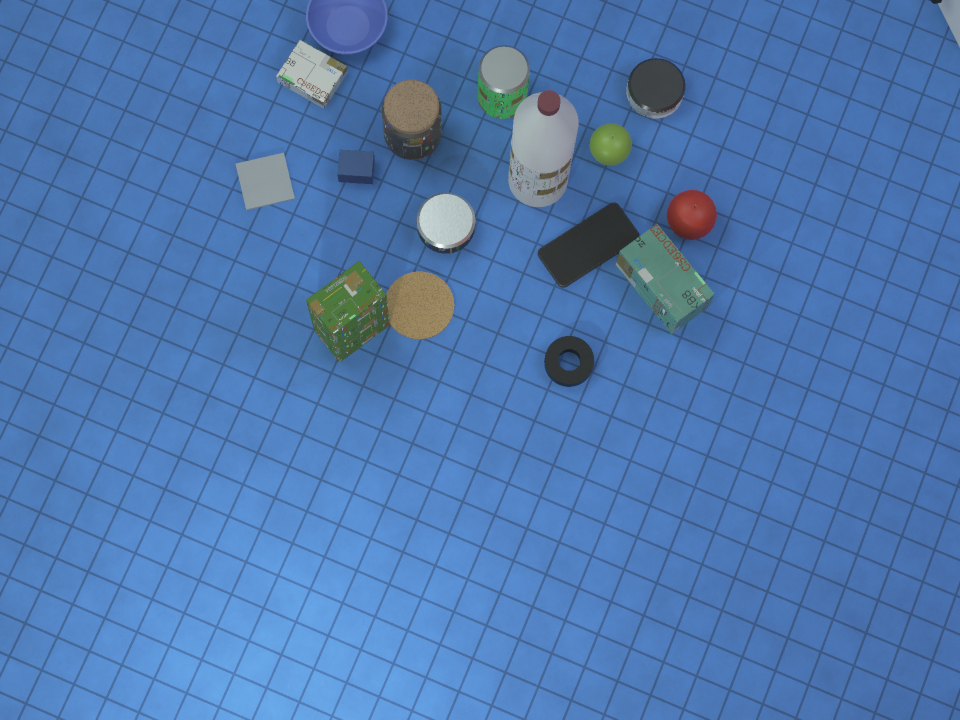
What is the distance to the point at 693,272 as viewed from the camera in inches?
106.04

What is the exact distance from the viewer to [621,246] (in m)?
2.77

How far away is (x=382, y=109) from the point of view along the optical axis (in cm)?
271.8

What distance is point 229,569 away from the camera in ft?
8.71

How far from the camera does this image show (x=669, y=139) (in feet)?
9.25

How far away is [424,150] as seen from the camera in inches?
109.04

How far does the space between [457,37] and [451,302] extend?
0.41 m

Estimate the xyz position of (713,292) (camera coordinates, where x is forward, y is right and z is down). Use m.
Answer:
(2.687, 0.330, -0.095)

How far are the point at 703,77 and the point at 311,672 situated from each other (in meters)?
1.05

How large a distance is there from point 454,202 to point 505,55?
0.731ft

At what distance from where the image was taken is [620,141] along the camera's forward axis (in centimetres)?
275.8

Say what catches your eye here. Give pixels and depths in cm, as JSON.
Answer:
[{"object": "jar", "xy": [412, 119], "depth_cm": 269.5}]

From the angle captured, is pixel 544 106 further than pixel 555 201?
No

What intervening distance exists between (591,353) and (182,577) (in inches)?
25.87

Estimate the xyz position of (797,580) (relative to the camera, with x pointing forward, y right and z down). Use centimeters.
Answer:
(266.6, 44.5, 30.9)

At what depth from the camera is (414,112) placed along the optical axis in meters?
2.70

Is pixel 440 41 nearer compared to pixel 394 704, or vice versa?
pixel 394 704
